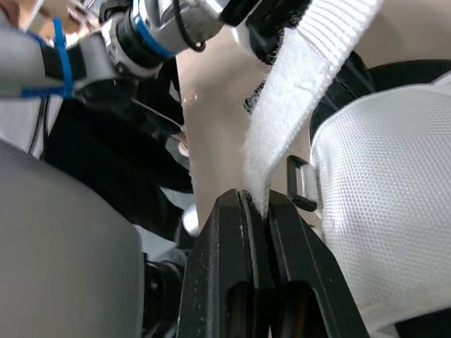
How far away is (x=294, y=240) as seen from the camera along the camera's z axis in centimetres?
6.4

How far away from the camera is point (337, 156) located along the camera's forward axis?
0.420 ft

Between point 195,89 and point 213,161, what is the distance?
0.116 m

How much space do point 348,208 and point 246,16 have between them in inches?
4.47

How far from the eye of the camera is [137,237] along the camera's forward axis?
287 millimetres

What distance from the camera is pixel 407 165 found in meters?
0.100

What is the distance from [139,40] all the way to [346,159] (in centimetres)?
22.7

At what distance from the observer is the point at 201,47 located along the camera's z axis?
26.0 cm

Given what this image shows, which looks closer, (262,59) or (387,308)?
(387,308)

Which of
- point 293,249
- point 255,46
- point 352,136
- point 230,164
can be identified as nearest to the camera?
point 293,249

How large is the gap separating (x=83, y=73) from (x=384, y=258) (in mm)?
301

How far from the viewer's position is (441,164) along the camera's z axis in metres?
0.093

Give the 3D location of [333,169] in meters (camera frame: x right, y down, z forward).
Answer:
(0.050, -0.001, 0.127)

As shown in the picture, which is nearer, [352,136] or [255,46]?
[352,136]

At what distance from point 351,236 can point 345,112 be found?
0.213 ft

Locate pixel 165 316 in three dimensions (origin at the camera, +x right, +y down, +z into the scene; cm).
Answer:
(-6.1, 15.1, 28.9)

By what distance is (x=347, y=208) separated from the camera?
0.110 m

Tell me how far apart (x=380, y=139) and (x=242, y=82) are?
0.175 m

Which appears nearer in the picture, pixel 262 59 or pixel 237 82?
pixel 262 59

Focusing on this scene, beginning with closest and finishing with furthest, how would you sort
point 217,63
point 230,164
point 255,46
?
point 255,46 → point 230,164 → point 217,63

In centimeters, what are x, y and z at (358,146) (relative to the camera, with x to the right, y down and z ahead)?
(5.9, -1.1, 12.0)

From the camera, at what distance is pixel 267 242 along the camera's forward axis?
67mm

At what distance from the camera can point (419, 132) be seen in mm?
106
